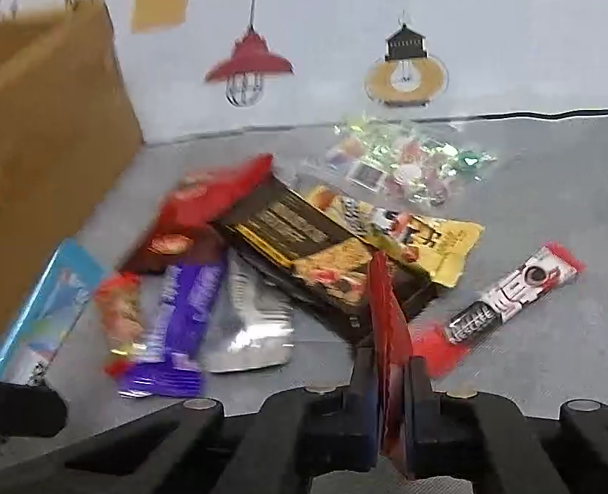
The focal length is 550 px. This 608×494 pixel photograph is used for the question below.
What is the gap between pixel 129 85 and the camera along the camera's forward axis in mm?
475

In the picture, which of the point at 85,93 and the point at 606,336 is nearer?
the point at 606,336

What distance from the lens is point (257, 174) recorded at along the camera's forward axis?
0.362 m

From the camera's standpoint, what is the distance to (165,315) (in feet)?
0.928

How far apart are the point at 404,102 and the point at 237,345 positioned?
232 mm

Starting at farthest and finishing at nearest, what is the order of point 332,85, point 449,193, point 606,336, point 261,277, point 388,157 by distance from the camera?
point 332,85
point 388,157
point 449,193
point 261,277
point 606,336

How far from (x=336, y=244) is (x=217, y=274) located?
7.0cm

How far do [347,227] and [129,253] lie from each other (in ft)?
0.475

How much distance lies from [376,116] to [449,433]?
34.4 centimetres

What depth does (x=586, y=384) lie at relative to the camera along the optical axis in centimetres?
22.0

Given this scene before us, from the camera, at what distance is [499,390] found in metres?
0.229

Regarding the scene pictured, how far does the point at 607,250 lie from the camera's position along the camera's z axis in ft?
0.894

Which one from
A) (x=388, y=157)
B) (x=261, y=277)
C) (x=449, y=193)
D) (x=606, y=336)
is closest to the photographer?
(x=606, y=336)

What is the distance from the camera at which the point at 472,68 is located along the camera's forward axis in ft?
1.318

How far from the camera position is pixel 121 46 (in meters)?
0.486

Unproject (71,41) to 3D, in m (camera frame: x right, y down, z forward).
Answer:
(-0.165, -0.139, 0.344)

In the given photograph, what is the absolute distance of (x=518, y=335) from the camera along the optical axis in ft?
0.812

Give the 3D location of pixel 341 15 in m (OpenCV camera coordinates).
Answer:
(0.027, -0.192, 0.436)

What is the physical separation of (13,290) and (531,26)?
431 mm

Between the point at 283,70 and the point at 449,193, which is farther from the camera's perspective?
the point at 283,70

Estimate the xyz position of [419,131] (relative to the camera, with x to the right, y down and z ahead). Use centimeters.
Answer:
(8.1, -8.2, 38.4)

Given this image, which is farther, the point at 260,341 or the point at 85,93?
the point at 85,93

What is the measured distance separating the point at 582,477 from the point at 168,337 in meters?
0.229
